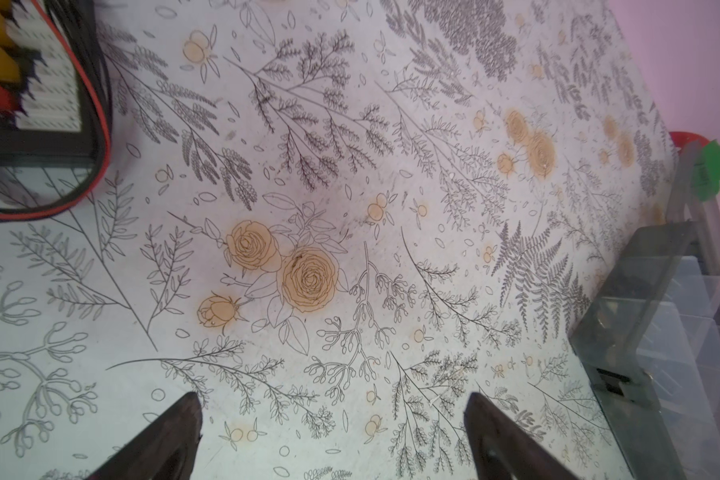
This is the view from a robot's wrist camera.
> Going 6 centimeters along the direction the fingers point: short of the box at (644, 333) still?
Yes
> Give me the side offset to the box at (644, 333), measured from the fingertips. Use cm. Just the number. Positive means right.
27.6
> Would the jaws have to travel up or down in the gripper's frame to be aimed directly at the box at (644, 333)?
down
